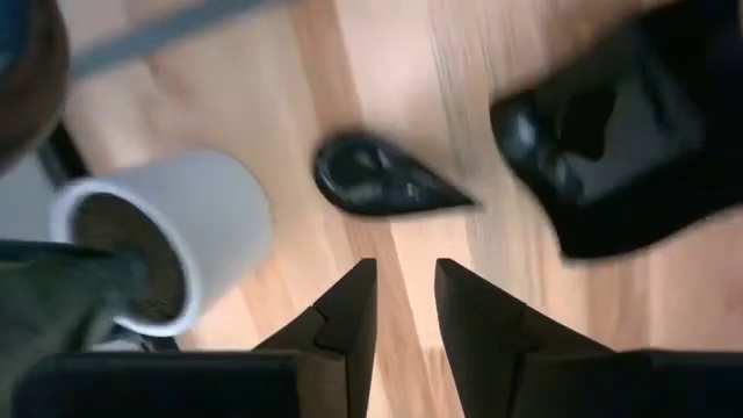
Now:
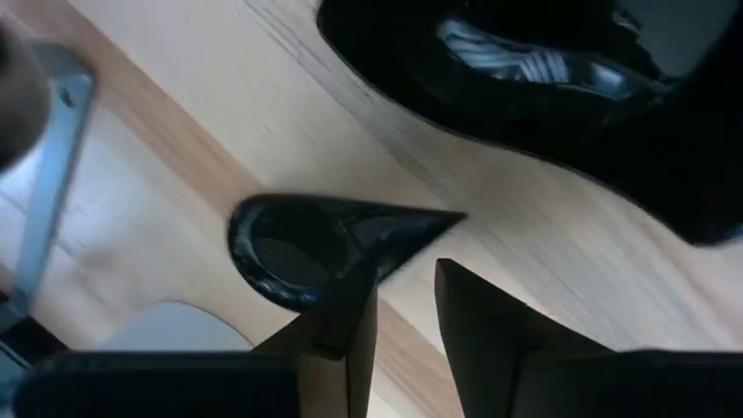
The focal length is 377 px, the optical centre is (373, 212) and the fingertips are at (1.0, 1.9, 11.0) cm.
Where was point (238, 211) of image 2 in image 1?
[333, 137]
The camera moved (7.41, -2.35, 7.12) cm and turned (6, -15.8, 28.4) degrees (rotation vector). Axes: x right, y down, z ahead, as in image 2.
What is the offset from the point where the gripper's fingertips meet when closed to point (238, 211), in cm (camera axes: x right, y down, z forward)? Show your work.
Same point in image 1: (333, 137)
Lens distortion: small
Without the rotation = (333, 137) rotated by (-6, 15.8, -28.4) degrees = (412, 178)
Disparity in x = 412 - 238 = 174 px
Pixels from centre = 412 - 373 = 39 px
Depth = (focal length * move right - pixels from centre * move ahead) / disparity = (377 * 7.41 - 39 * 7.12) / 174 = (2793.57 - 277.68) / 174 = 2515.89 / 174 = 14.5 cm
Right of the camera = (x - centre x) * depth / focal length = (238 - 373) * 14.5 / 377 = -5.2 cm
Down from the camera = (y - centre y) * depth / focal length = (211 - 212) * 14.5 / 377 = 0.0 cm
From the fingertips = (right, down, depth) - fingertips = (-5.2, 0.0, 14.5) - (1.0, 1.9, 11.0) = (-6.2, -1.9, 3.5) cm
Would the fingertips close on that exact spot? no
